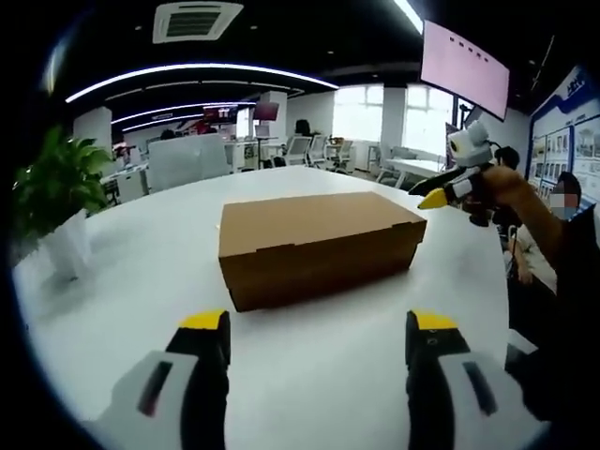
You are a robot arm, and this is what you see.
1. Point to the shoe box, then give the depth in cm.
(319,246), 22 cm
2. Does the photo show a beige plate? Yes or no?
no
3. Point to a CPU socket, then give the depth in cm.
I can't see the CPU socket here.
